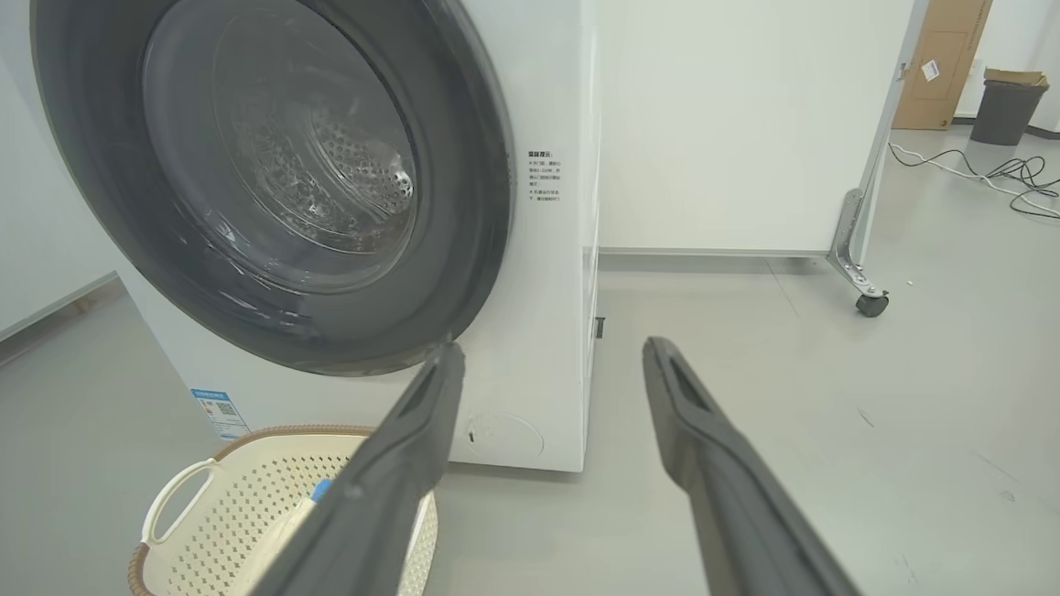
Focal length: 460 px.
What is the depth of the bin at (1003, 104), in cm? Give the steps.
Actual size ≈ 23.4 cm
Edge pixels: (982, 100), (1033, 112)
Size in pixels = √((1033 − 982)² + (112 − 100)²) = 52 px
Depth = focal length × actual size / size in pixels = 460 × 23.4 / 52 = 207.0 cm
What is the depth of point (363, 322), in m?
0.493
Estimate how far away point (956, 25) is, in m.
2.249
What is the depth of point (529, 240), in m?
0.445
